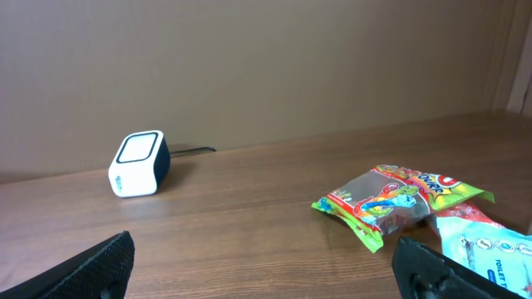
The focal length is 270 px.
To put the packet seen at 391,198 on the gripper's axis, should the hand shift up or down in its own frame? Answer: Down.
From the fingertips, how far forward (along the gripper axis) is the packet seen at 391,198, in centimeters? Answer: 18.6 centimeters.
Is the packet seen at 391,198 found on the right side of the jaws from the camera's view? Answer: Yes.
